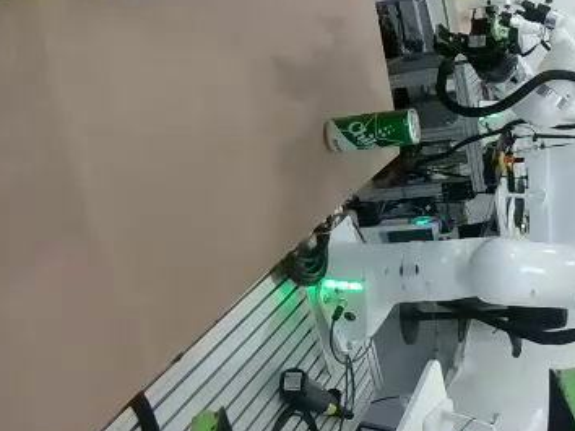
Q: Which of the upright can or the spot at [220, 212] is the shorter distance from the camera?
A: the spot at [220, 212]
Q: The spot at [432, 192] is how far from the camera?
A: 271.7 cm
